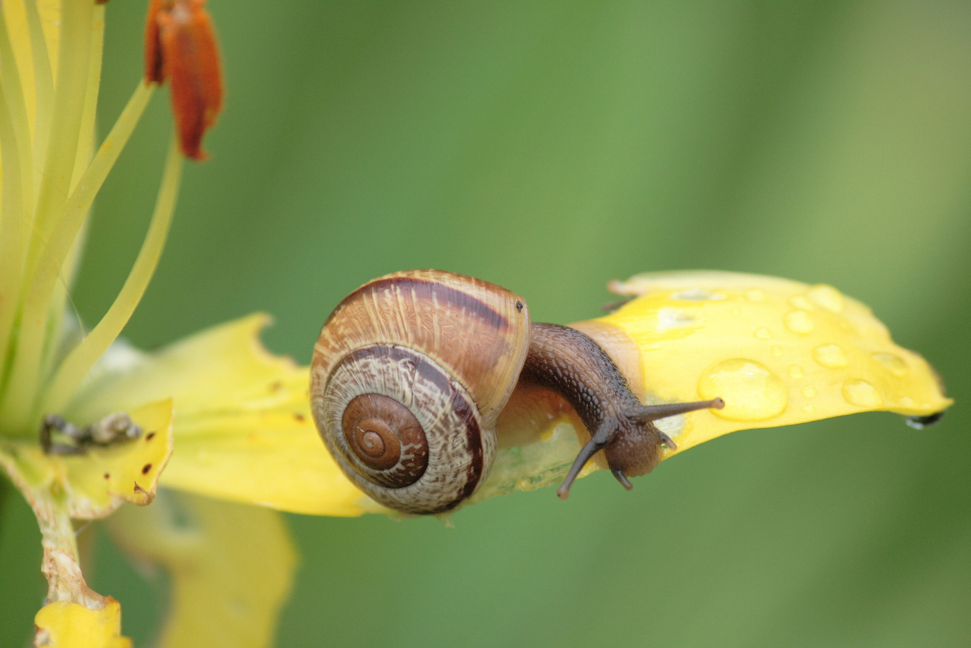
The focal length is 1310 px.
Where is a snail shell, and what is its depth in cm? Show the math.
Pixel: (418, 385)
Opposite edges: (379, 501), (454, 274)
Apparent size = sqrt((454 - 379)^2 + (501 - 274)^2) = 239 px
Real size: about 1.9 cm
Distance from the camera = focal length * real size / apparent size = 1310 * 1.9 / 239 = 10.4 cm
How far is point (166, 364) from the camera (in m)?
0.12
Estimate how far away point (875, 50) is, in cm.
11.7
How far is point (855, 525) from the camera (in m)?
0.11
